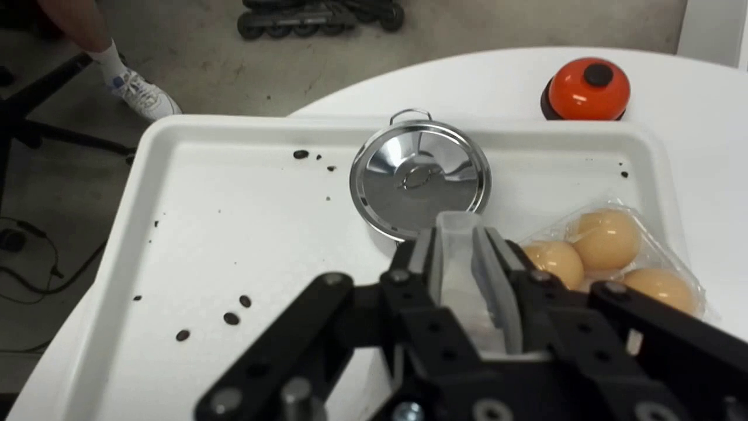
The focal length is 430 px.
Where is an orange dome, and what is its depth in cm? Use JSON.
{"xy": [590, 90], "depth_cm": 36.4}
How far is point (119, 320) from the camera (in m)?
0.353
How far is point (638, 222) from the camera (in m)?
0.328
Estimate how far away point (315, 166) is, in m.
0.395
